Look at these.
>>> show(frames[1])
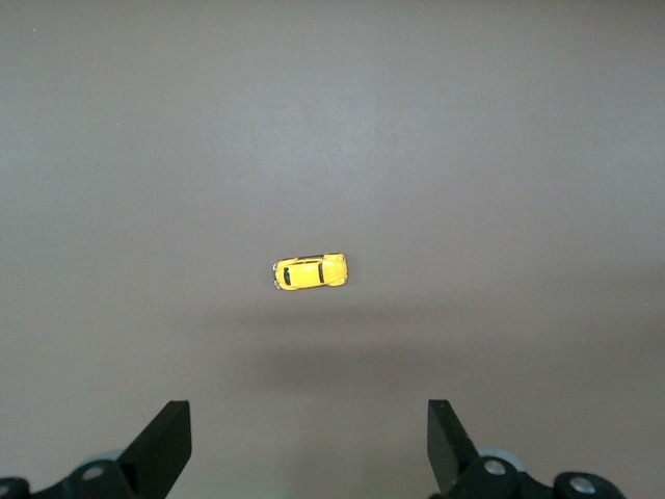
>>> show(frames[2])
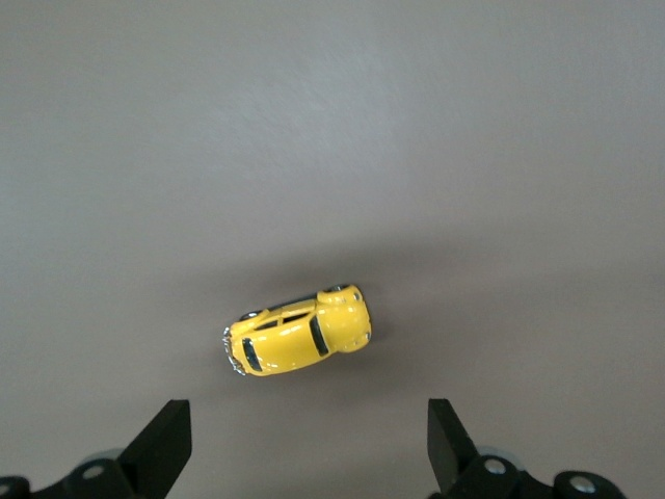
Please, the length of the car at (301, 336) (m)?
0.111
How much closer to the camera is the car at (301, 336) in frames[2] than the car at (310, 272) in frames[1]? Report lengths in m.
0.301
